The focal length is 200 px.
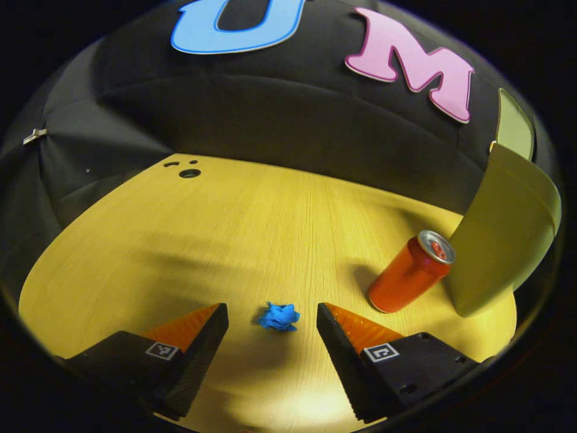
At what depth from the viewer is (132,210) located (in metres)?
0.276

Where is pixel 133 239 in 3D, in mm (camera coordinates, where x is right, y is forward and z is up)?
(-232, 224, -37)

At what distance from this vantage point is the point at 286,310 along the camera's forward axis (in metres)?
0.169

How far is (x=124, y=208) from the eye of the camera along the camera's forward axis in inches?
10.76

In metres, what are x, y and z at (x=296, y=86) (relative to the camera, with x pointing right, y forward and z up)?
(0.021, 0.330, 0.318)

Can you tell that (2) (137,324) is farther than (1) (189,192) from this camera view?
No

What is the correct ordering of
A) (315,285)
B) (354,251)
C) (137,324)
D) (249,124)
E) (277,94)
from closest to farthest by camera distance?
(137,324) < (315,285) < (354,251) < (277,94) < (249,124)

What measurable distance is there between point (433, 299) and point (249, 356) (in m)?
0.293

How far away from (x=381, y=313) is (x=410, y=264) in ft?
0.317

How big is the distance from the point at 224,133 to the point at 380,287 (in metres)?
0.509

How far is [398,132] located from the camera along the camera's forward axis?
373 mm

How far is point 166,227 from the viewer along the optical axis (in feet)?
0.862

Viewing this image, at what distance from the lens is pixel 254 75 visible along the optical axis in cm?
31.2

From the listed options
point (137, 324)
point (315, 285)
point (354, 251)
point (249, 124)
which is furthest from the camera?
point (249, 124)

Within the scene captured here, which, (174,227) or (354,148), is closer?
(174,227)

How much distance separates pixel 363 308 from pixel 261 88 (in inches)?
19.52

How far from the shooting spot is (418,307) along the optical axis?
0.211 m

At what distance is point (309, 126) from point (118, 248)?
1.538 feet

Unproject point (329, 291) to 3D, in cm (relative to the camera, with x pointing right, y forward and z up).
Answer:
(5.2, 22.6, -10.7)

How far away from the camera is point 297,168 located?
1.731ft

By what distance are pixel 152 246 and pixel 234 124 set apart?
0.376 m

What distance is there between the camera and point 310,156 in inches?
19.17

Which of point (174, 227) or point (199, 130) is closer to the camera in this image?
point (174, 227)
